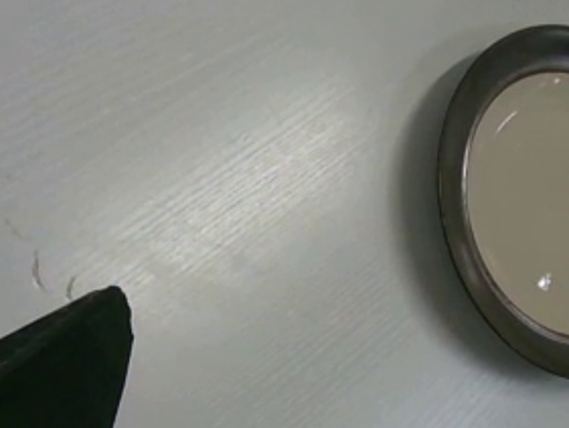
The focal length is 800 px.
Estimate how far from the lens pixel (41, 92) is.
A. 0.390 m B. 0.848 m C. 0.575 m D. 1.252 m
A
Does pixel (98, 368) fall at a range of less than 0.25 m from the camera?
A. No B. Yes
B
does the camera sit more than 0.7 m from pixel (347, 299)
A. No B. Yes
A
